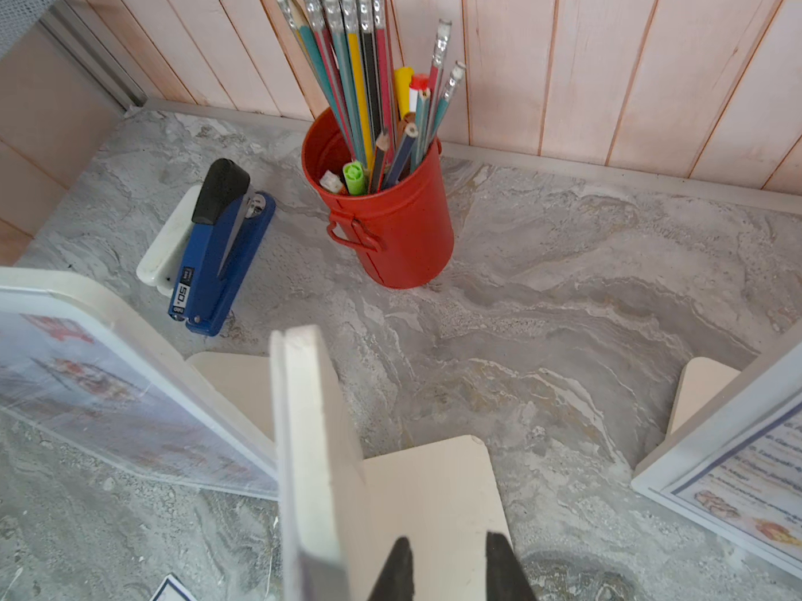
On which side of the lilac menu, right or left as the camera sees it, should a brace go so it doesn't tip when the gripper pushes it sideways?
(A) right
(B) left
(B)
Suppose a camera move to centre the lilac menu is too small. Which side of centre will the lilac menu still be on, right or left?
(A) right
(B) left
(B)
